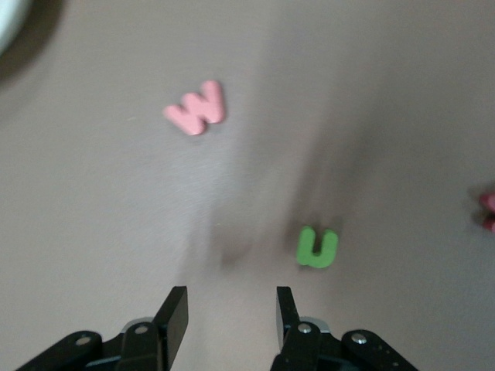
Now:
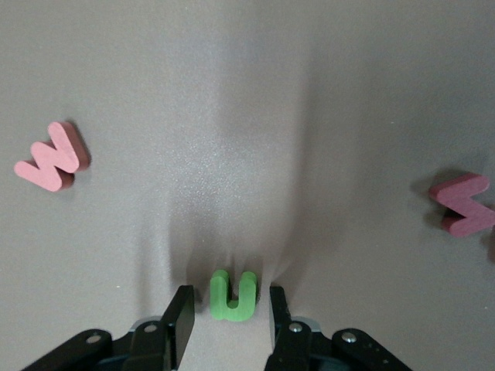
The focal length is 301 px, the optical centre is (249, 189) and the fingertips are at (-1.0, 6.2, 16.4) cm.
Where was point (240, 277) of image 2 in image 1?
[324, 232]
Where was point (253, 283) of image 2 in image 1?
[336, 237]
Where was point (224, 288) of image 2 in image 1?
[311, 239]
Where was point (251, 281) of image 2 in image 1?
[335, 235]
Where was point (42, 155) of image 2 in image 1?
[193, 104]
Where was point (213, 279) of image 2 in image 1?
[302, 231]
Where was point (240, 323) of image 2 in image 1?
[320, 269]
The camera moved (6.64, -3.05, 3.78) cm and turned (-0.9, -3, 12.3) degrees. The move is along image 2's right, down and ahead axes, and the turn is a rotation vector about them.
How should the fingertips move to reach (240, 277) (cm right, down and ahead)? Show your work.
Match in image 1: (324, 232)
Lens distortion: small
Without the rotation = (324, 232) rotated by (0.9, 3, -12.3) degrees = (348, 209)
Disparity in x = 348 − 240 = 108 px
Pixels from centre = 348 − 249 = 99 px
Depth = (focal length × move right − pixels from centre × move ahead) ÷ disparity = (301 × 6.64 − 99 × 3.78) ÷ 108 = (1998.64 − 374.22) ÷ 108 = 1624.42 ÷ 108 = 15.0 cm
Right of the camera = (x − centre x) × depth ÷ focal length = (240 − 249) × 15.0 ÷ 301 = -0.4 cm
Down from the camera = (y − centre y) × depth ÷ focal length = (277 − 189) × 15.0 ÷ 301 = 4.4 cm
From the fingertips = (right, down, depth) − fingertips = (-0.4, 4.4, 15.0) − (-1.0, 6.2, 16.4) = (0.6, -1.8, -1.4) cm
Would closing now pinch that exact spot? no
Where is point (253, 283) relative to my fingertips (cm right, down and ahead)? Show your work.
Match in image 1: (336, 237)
Lens distortion: small
Without the rotation = (336, 237) rotated by (0.9, 3, -12.3) degrees = (361, 211)
Disparity in x = 361 − 253 = 108 px
Pixels from centre = 361 − 249 = 112 px
Depth = (focal length × move right − pixels from centre × move ahead) ÷ disparity = (301 × 6.64 − 112 × 3.78) ÷ 108 = (1998.64 − 423.36) ÷ 108 = 1575.28 ÷ 108 = 14.6 cm
Right of the camera = (x − centre x) × depth ÷ focal length = (253 − 249) × 14.6 ÷ 301 = 0.2 cm
Down from the camera = (y − centre y) × depth ÷ focal length = (283 − 189) × 14.6 ÷ 301 = 4.6 cm
From the fingertips = (right, down, depth) − fingertips = (0.2, 4.6, 14.6) − (-1.0, 6.2, 16.4) = (1.2, -1.6, -1.8) cm
Would closing now pinch that exact spot? maybe
